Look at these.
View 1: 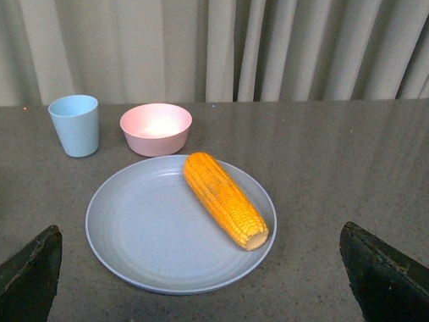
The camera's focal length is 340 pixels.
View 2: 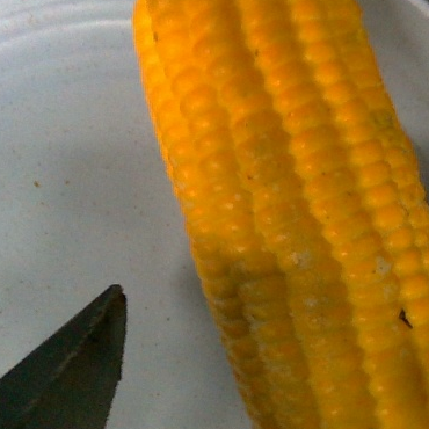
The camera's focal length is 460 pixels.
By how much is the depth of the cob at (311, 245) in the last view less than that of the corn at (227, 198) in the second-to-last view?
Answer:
31.7 centimeters
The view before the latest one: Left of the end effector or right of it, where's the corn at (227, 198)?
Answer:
right
